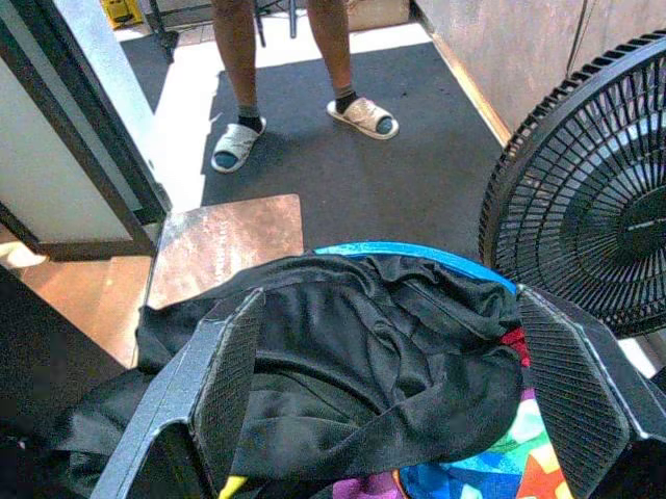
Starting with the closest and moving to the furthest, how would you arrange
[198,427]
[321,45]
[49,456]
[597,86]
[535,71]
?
[198,427] → [49,456] → [597,86] → [535,71] → [321,45]

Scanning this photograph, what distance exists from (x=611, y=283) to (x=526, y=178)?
18.8 centimetres

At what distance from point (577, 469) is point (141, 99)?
1256 mm

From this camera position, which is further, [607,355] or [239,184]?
[239,184]

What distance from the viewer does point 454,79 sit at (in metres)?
1.480

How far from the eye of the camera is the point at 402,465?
0.208 meters

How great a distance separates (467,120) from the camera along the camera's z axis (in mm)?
1323

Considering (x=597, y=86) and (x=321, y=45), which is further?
(x=321, y=45)

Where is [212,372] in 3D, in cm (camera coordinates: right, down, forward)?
(-2.3, 2.2, 7.8)

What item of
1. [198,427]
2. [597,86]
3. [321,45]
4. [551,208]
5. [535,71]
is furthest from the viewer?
[321,45]

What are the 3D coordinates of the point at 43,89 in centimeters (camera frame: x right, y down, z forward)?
(-52.3, -29.4, 76.1)

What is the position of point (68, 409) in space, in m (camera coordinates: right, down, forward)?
(-0.146, 0.085, 0.234)

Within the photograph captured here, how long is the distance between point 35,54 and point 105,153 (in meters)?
0.231

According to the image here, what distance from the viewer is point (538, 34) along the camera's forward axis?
3.141 feet

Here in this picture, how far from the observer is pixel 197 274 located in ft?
3.351

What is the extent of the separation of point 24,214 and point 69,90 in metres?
0.315

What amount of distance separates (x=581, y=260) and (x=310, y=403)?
35.7cm

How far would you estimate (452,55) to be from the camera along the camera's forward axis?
58.18 inches

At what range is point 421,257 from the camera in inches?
13.86

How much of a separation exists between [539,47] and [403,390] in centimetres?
99.3

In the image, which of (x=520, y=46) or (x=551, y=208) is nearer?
(x=551, y=208)

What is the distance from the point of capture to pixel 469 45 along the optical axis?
132.1 centimetres

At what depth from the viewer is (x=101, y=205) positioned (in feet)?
3.138
